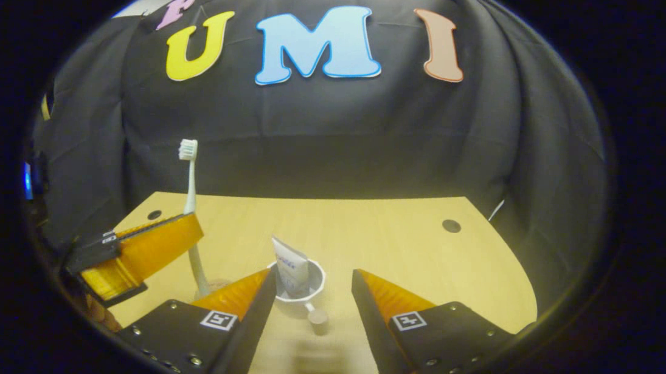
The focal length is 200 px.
The desktop at column 401, row 247 lies at roughly 362 mm from the camera.
Relative to the camera, the surface at column 432, row 83 sits at a depth of 421 mm.
The Euclidean distance from the surface at column 168, row 214 to the desktop at column 401, row 247 measures 625 mm.
The z-distance from the camera to the surface at column 168, row 214 is 419 mm.
The range from the camera to the surface at column 343, row 259 is 341 mm.
The segment joining the surface at column 343, row 259 and the surface at column 240, row 223 has a length of 260 mm.
The distance between the camera and the surface at column 356, row 287 comes out to 134 mm.
